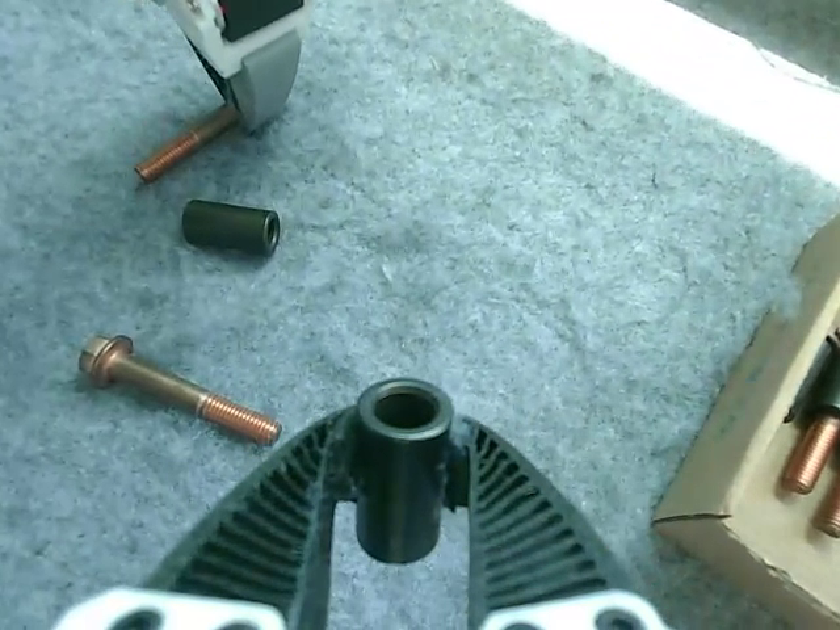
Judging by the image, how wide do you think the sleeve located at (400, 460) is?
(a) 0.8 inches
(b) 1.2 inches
a

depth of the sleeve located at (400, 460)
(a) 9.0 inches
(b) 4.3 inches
b

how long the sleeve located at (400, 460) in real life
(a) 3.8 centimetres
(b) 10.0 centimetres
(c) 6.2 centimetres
a

